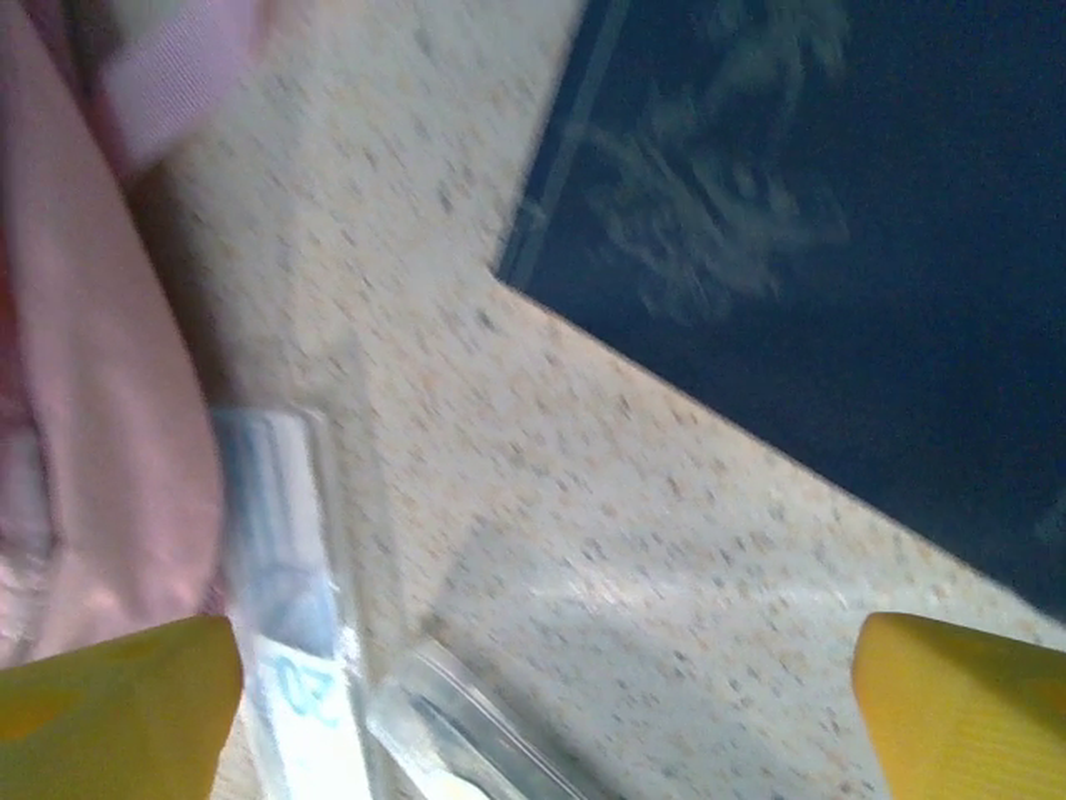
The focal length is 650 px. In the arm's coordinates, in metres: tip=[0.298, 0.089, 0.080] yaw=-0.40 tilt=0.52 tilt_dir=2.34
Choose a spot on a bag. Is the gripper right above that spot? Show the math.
Bag: at (109, 459)
Going straight down, the gripper lands at: (684, 482)
Gap right in the image ≈ -0.156 m
Gap up in the image ≈ -0.004 m
Image right, in the arm's axes = (cos(yaw), sin(yaw)) = (cos(-0.40), sin(-0.40)) = (0.921, -0.389)
Image up, in the arm's axes = (-sin(yaw), cos(yaw)) = (0.389, 0.921)
Move = gap right × image right + gap up × image up = -0.156 × (0.921, -0.389) + (-0.004) × (0.389, 0.921) = (-0.145, 0.057) m
Goal = tip + move = (0.298, 0.089) + (-0.145, 0.057) = (0.153, 0.146) m
Distance to move = √((-0.145)² + 0.057²) = 0.156 m
Lined up (within 0.02 m)? 0.156 ≥ 0.02, so no
